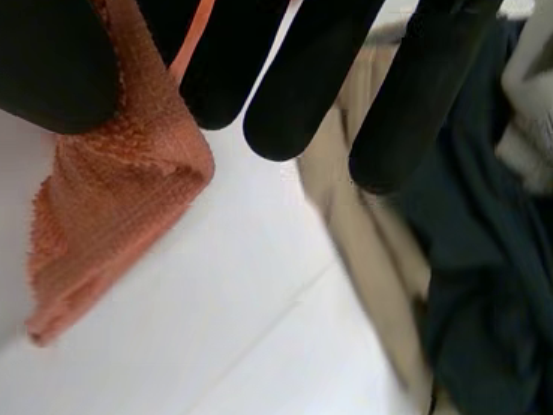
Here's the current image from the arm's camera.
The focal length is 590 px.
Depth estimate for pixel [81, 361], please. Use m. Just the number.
0.239
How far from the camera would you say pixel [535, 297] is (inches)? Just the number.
12.1
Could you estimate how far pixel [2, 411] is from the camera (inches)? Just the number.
8.4
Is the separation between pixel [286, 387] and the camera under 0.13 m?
no
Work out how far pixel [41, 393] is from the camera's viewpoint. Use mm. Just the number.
226
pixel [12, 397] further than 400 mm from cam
no
